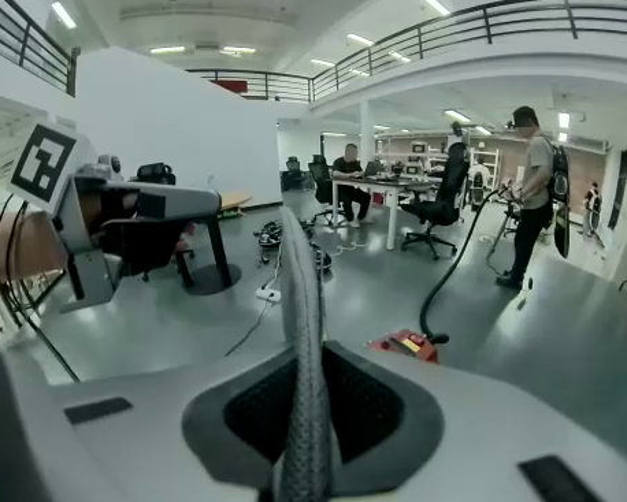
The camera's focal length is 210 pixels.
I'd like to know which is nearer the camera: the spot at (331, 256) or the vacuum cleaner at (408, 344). the vacuum cleaner at (408, 344)
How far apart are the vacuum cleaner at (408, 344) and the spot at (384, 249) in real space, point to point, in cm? about 173.8 centimeters
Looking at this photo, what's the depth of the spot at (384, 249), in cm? about 226.3 centimeters
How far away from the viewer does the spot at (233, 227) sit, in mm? about 3247 millimeters
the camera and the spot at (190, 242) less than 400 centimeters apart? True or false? true
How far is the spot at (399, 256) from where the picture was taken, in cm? about 209.9 centimeters
